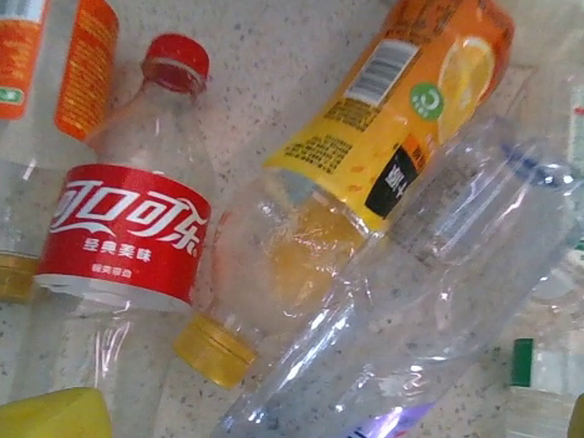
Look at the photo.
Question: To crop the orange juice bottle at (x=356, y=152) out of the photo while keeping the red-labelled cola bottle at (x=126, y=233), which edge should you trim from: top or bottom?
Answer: top

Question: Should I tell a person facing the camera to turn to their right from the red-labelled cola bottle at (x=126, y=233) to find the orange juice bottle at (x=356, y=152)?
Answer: no

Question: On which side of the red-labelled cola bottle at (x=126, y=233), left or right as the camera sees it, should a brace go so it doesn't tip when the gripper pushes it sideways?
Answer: left

